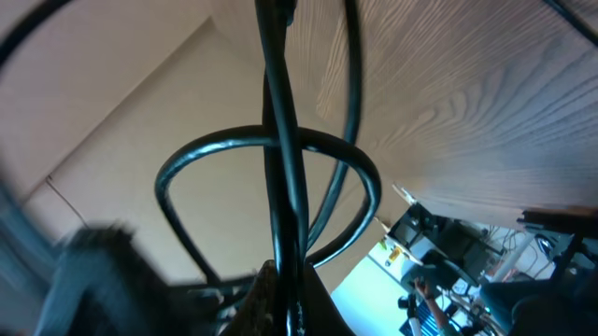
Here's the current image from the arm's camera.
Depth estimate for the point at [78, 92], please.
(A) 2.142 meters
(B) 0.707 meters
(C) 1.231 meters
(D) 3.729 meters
B
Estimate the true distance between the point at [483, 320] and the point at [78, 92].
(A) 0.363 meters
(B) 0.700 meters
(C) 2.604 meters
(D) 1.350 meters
C
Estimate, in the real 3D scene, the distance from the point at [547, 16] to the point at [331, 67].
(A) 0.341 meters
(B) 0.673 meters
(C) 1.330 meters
A
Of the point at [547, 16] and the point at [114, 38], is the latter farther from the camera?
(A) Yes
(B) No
A
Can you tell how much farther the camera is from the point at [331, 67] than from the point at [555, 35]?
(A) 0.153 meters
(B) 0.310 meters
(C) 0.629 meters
B
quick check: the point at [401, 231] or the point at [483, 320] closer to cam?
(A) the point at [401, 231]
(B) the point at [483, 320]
B
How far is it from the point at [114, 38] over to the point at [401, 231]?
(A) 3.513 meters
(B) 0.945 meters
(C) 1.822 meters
A
